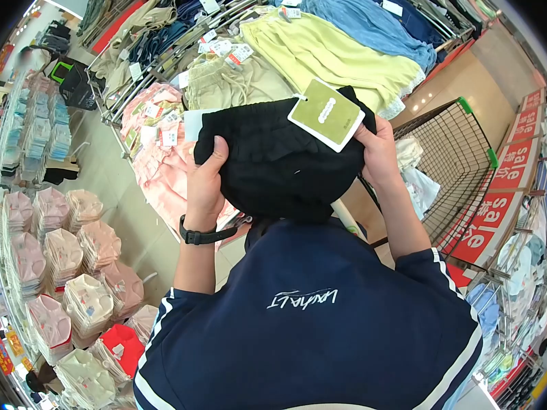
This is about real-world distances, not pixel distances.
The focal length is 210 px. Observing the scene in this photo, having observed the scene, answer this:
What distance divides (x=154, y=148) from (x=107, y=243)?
49.29 inches

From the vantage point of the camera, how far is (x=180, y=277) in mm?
331

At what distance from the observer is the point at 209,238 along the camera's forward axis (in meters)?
0.31

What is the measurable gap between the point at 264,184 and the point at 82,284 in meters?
1.33

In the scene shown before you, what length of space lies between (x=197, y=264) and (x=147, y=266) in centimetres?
178.3

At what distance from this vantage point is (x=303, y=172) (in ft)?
0.86

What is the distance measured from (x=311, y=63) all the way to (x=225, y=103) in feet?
1.05

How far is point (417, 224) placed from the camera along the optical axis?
0.30 m

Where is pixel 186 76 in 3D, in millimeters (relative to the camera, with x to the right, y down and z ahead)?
(-294, -449, 578)

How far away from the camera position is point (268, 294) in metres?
0.26

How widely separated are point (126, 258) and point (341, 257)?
89.14 inches

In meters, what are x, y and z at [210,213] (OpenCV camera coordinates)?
(-0.091, 0.011, 0.292)

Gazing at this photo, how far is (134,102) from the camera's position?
686 mm

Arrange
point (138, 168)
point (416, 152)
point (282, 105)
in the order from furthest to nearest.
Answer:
point (416, 152) → point (138, 168) → point (282, 105)

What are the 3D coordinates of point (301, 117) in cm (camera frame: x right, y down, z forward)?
(3.2, -9.9, 22.3)

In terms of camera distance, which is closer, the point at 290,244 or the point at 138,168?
the point at 290,244

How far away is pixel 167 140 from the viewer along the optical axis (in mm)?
561

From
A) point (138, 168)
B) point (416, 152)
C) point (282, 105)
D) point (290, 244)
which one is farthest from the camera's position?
point (416, 152)

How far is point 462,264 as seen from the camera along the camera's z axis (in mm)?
1203

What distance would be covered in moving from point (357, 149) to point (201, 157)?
0.672 feet

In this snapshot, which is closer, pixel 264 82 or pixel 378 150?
pixel 378 150

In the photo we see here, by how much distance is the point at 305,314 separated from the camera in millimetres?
215
